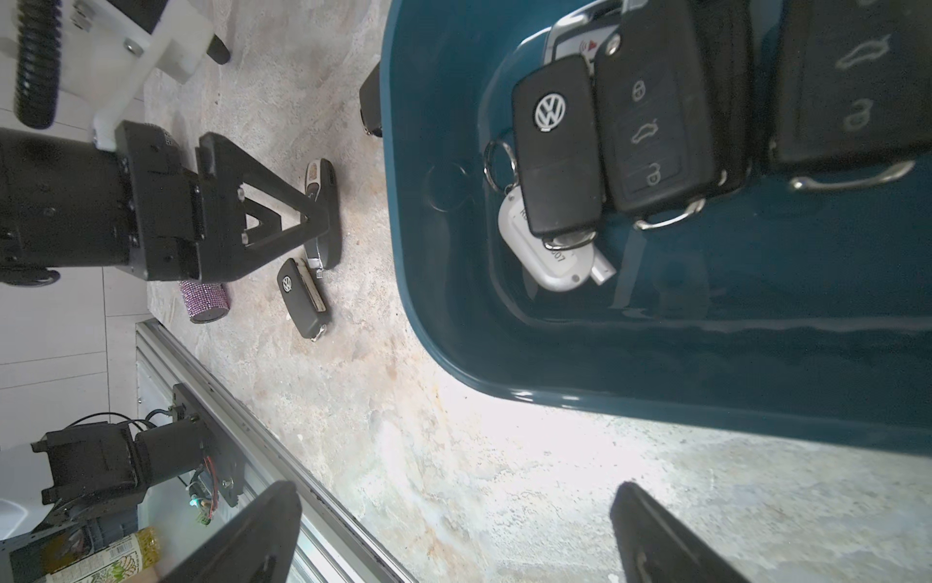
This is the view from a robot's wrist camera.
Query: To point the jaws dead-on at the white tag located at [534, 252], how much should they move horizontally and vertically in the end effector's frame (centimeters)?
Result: Right 3.8 cm; up 3.7 cm.
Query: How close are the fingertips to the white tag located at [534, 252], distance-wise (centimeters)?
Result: 10.5 cm.
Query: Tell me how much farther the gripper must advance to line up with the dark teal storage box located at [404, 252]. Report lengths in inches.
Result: 2.9 in.
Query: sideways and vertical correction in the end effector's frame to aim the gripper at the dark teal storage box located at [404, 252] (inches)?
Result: Left 0.9 in; up 1.7 in.
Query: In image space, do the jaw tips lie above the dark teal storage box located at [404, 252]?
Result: No.
